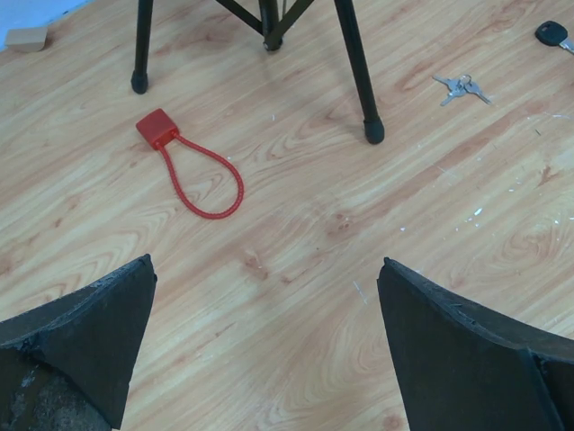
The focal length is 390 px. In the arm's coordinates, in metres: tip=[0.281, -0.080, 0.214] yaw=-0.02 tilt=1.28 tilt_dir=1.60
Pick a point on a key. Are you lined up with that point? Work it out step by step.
Key: at (550, 33)
Going straight down, the gripper lands at: (301, 327)
Gap right in the picture ≈ 0.267 m
Gap up in the picture ≈ 0.296 m
Picture right, in the arm's axes = (cos(yaw), sin(yaw)) = (cos(-0.02), sin(-0.02)) = (1.000, -0.020)
Picture up, in the arm's axes = (-sin(yaw), cos(yaw)) = (0.020, 1.000)
Move = gap right · picture right + gap up · picture up = 0.267 · (1.000, -0.020) + 0.296 · (0.020, 1.000) = (0.273, 0.291) m
Goal = tip + move = (0.281, -0.080) + (0.273, 0.291) = (0.554, 0.211) m
Length of the move = √(0.273² + 0.291²) = 0.399 m
Lined up (within 0.02 m)? 0.399 ≥ 0.02, so no
